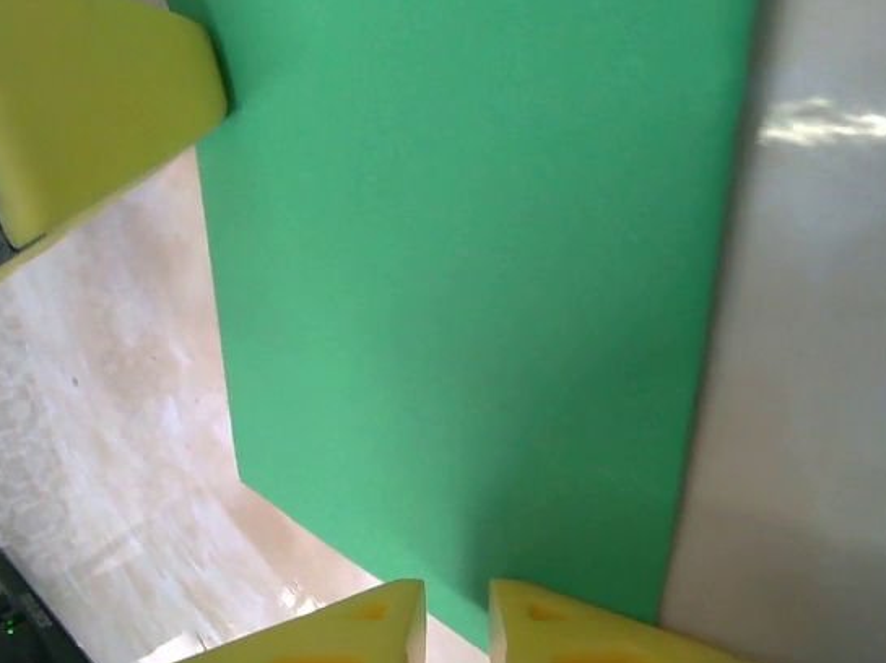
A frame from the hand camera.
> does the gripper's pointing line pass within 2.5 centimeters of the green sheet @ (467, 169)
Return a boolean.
false
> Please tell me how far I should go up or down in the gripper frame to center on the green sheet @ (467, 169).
6.1 centimeters up
